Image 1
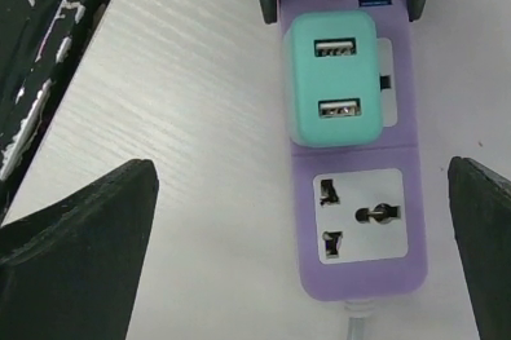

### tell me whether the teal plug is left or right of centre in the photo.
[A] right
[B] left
[A]

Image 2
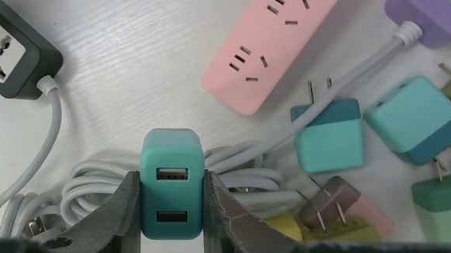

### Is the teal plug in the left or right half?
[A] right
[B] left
[A]

